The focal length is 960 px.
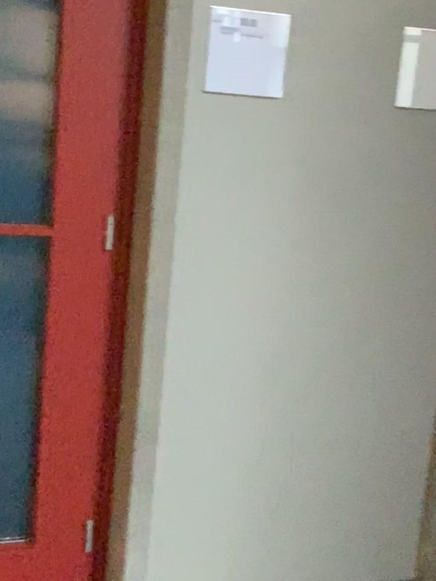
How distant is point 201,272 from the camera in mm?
2557

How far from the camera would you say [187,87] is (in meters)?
2.40

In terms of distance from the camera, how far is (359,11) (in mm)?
2486

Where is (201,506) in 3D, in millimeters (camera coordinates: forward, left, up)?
(2735, 46, -608)

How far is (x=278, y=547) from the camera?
112 inches

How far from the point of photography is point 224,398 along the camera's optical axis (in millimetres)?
2668

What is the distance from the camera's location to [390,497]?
2895mm

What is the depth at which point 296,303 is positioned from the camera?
8.70 ft

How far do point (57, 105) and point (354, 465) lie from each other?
1.34 metres

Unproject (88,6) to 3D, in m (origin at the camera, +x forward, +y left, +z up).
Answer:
(2.37, 0.32, 0.71)

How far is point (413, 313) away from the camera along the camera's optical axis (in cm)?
276

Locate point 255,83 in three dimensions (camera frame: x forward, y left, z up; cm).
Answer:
(246, -10, 54)

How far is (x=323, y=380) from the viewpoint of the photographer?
2.74 m
